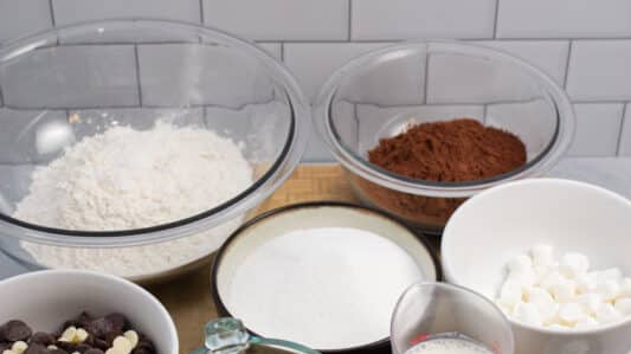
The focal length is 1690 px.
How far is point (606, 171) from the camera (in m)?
1.37
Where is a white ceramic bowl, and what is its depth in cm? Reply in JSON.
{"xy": [47, 315], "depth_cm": 104.1}
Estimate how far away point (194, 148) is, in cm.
113.7
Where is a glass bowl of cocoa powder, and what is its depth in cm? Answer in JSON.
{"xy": [439, 124], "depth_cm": 117.7}
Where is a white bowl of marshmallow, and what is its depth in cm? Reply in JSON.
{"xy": [560, 271], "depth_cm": 106.1}
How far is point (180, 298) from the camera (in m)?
1.10
